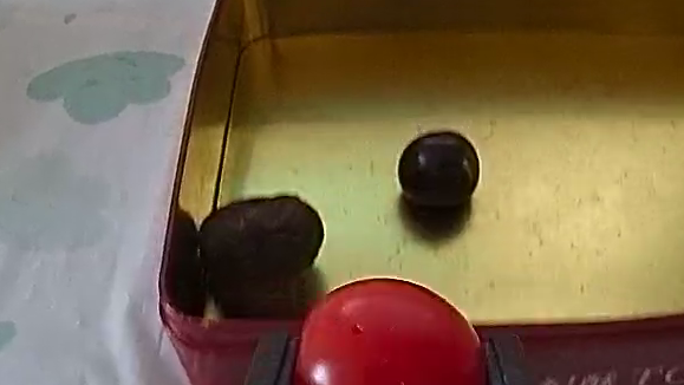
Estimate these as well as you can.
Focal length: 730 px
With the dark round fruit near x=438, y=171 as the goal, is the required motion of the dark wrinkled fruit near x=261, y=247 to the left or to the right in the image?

Right

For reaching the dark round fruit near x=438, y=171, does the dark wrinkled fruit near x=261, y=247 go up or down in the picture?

Up

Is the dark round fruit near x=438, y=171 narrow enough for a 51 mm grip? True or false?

True

